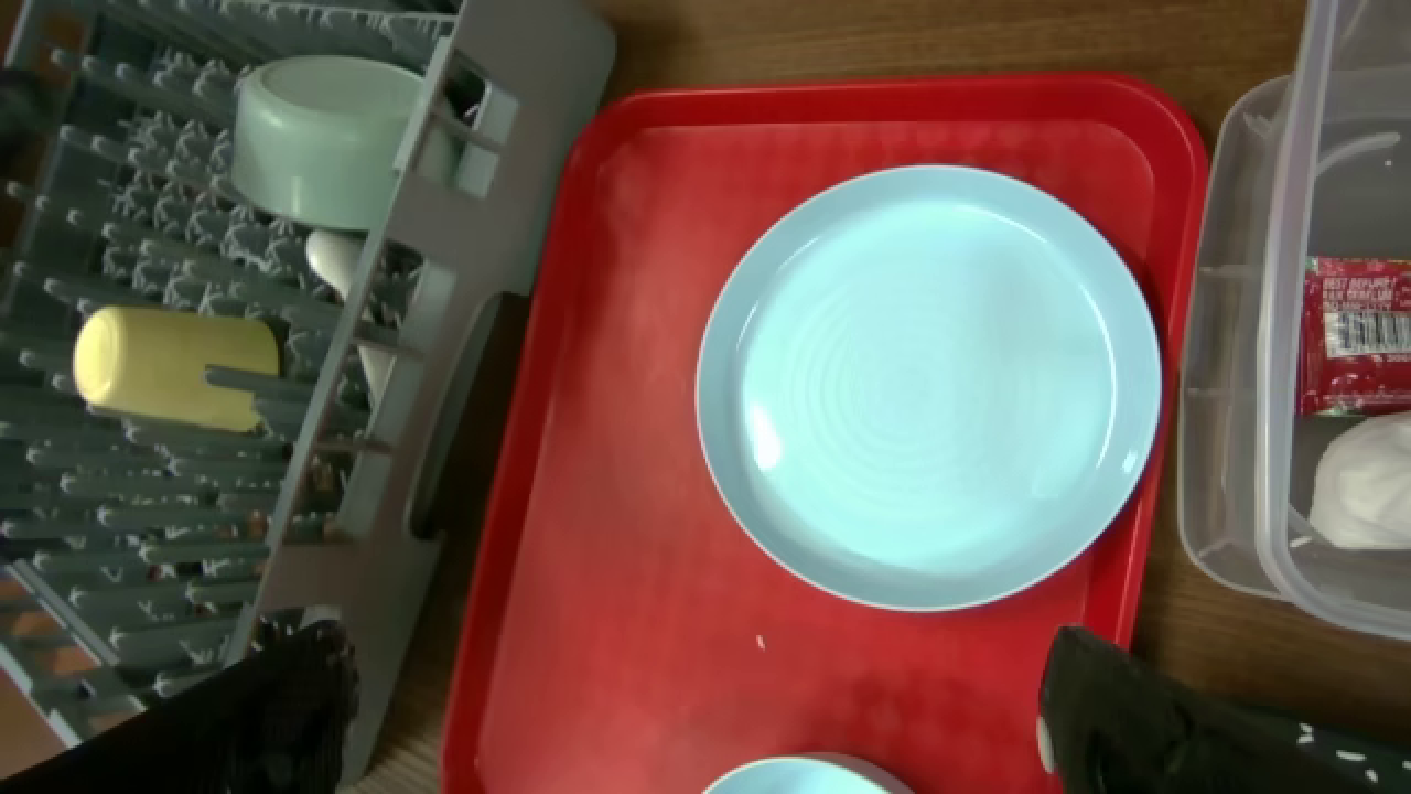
Input: Which is the far one, the white tissue or the light-blue plate at column 929, row 376?
Output: The light-blue plate.
Input: Would a 8.4 centimeters slot accommodate the light-blue plate at column 929, row 376 widthwise?
Output: No.
Input: I want to know how far the red tray is from the camera. (Unit: centimetres)
Output: Approx. 34.4 centimeters.
